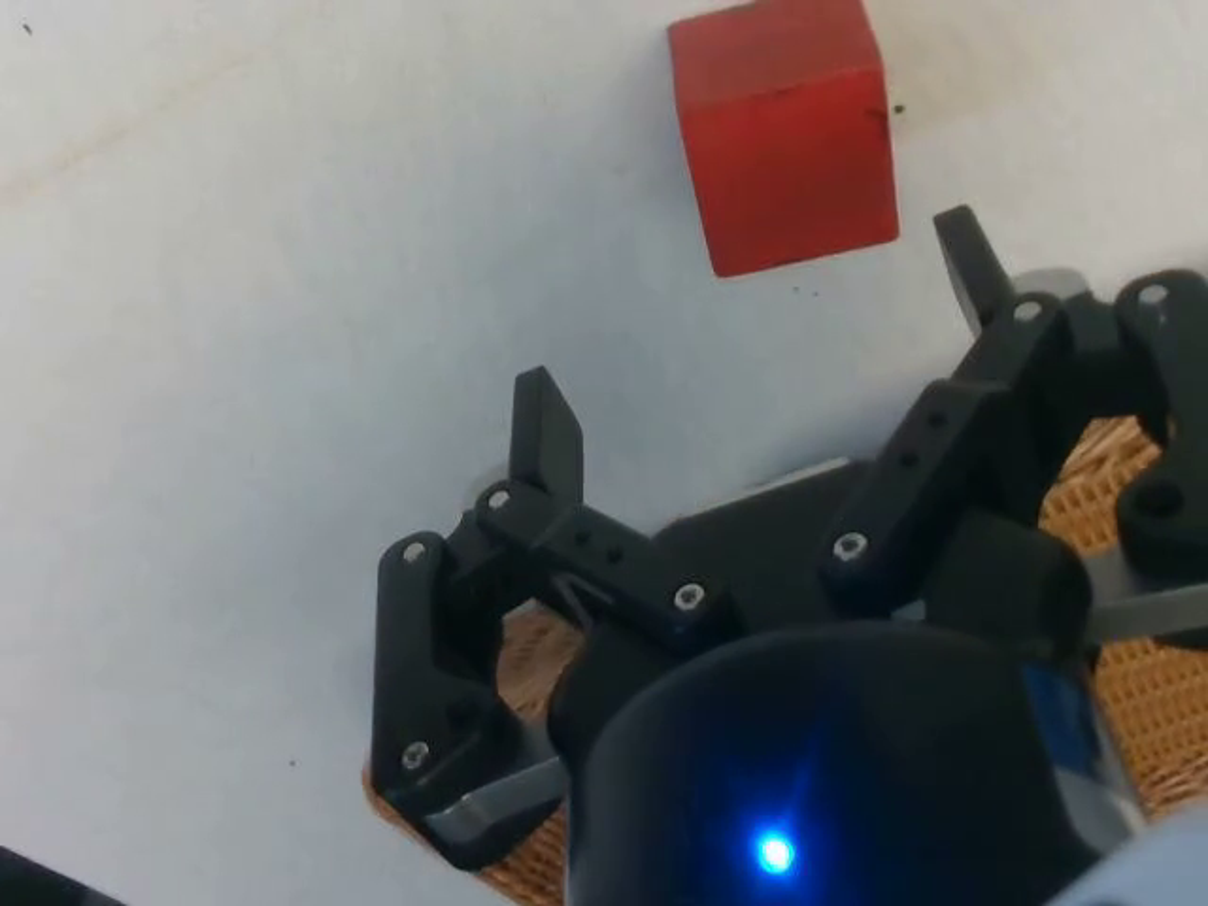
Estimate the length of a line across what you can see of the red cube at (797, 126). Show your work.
Physical size: about 4.5 cm
Endpoints: (687, 151), (886, 107)
Apparent size = sqrt((886 - 687)^2 + (151 - 107)^2) = 204 px
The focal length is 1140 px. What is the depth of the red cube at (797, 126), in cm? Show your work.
Distance from the camera = focal length * physical size / apparent size = 1140 * 4.5 / 204 = 25.1 cm
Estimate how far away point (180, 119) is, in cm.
32.0
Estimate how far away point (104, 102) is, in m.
0.32
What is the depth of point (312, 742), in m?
0.53
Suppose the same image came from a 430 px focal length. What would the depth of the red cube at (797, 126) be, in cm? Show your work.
Distance from the camera = focal length * physical size / apparent size = 430 * 4.5 / 204 = 9.5 cm
